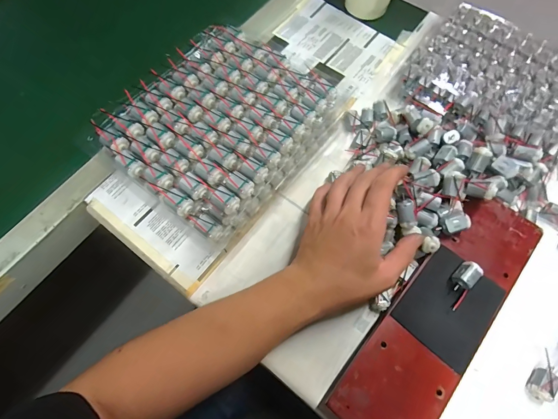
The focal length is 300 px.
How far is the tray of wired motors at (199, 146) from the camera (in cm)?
37.4
